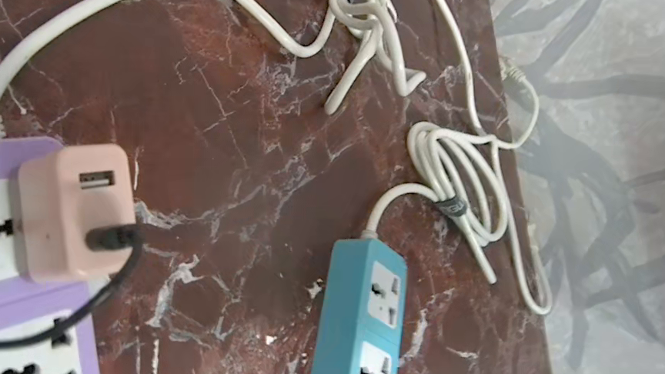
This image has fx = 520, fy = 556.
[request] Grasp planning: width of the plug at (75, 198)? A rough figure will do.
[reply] 4 centimeters
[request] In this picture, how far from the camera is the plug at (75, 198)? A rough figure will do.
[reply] 16 centimeters
